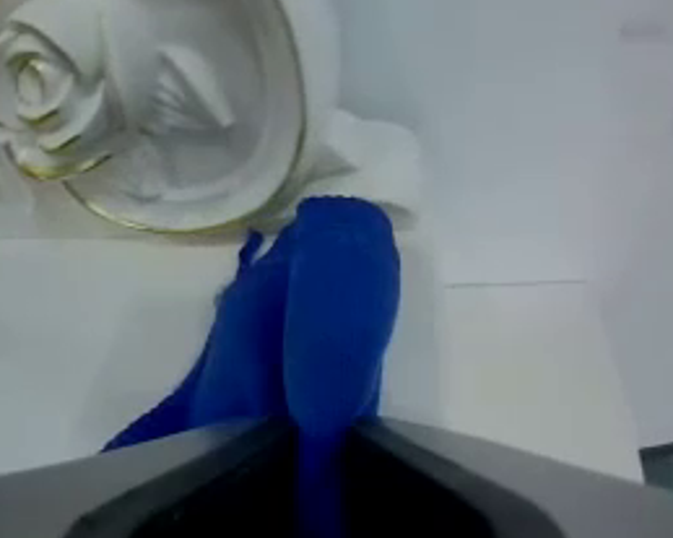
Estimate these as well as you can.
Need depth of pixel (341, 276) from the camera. Around 4.5 in.
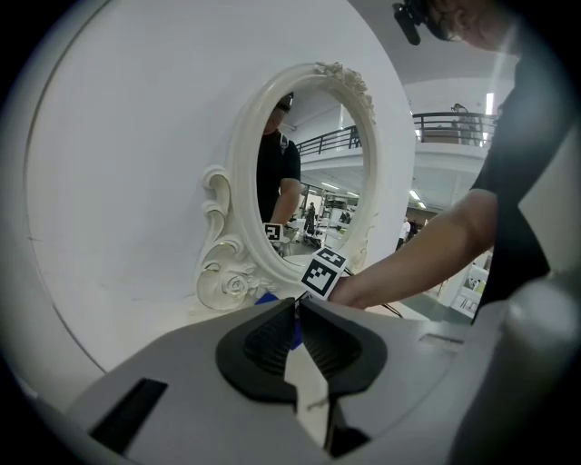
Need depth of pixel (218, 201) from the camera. Around 9.3 in.
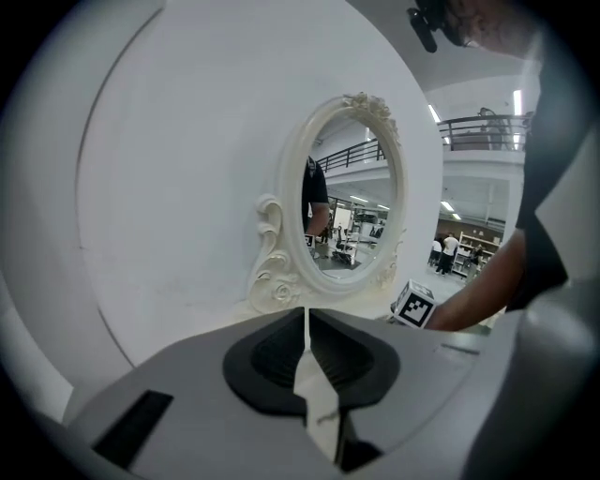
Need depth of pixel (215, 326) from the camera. Around 13.9 in.
